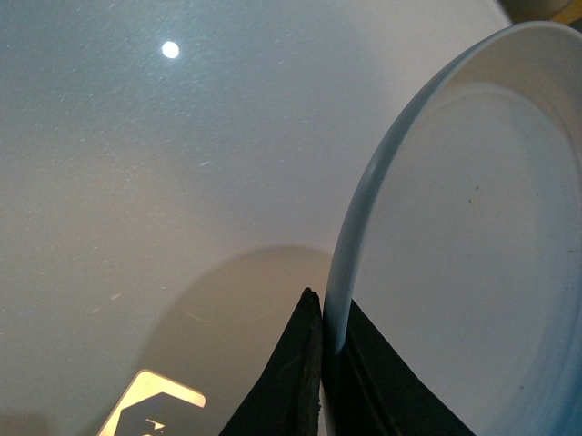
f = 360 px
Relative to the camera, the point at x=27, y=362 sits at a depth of 20.4cm.
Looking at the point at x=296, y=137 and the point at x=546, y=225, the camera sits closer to the point at x=546, y=225.
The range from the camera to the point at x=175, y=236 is 23.7cm.
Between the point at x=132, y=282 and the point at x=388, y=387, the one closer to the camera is the point at x=388, y=387.
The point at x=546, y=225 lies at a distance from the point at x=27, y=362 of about 28.7cm.
